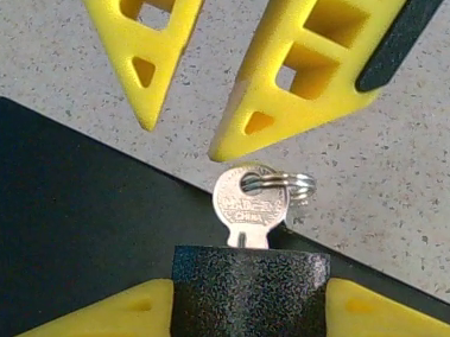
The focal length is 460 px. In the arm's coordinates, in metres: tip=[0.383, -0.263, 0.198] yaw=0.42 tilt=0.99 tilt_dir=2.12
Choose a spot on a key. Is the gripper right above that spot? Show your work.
Key: pixel (251, 202)
Where the gripper would land: (247, 311)
Gap right in the image ≈ 0.002 m
Gap up in the image ≈ 0.022 m
Image right, in the arm's axes = (cos(yaw), sin(yaw)) = (cos(0.42), sin(0.42)) = (0.913, 0.408)
Image up, in the arm's axes = (-sin(yaw), cos(yaw)) = (-0.408, 0.913)
Move = gap right × image right + gap up × image up = 0.002 × (0.913, 0.408) + 0.022 × (-0.408, 0.913) = (-0.007, 0.021) m
New position = tip + move = (0.383, -0.263) + (-0.007, 0.021) = (0.376, -0.242) m
Length of the move = √((-0.007)² + 0.021²) = 0.022 m
Lined up (within 0.02 m)? 0.022 ≥ 0.02, so no
